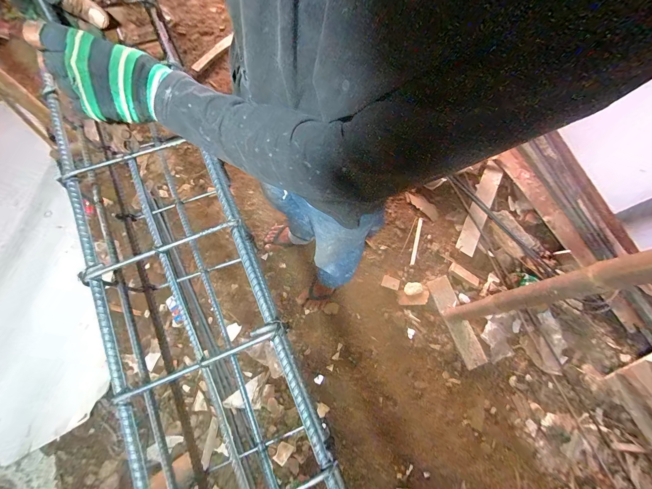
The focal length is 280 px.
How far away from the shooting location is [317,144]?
11.36 inches

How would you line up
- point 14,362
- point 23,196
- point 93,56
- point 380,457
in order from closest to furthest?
point 93,56 → point 380,457 → point 14,362 → point 23,196

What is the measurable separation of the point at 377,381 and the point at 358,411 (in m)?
0.137

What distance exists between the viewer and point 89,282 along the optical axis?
360mm

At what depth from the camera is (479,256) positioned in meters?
1.334

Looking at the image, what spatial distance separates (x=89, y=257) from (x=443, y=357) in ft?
4.062

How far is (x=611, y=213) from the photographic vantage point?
1.286 metres

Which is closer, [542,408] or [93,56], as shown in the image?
[93,56]

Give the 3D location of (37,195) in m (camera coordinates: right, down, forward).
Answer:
(-1.441, -0.244, 1.421)

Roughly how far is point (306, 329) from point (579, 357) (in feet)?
4.118

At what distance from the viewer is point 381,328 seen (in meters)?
1.199

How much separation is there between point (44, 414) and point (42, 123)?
50.66 inches

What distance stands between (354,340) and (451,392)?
0.439m

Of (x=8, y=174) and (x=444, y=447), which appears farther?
(x=8, y=174)

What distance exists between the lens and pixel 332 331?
3.967 ft

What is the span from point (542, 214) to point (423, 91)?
1.489 m

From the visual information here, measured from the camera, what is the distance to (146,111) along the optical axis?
0.359 meters

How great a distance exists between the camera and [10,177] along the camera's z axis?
1.447 m

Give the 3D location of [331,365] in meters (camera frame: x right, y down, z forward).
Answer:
(0.023, 0.498, 1.165)

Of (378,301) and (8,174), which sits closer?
(378,301)

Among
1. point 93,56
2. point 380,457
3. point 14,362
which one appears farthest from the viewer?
point 14,362

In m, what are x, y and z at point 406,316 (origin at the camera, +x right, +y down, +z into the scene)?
(0.350, 0.312, 1.240)

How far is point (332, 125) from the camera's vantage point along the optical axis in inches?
11.02
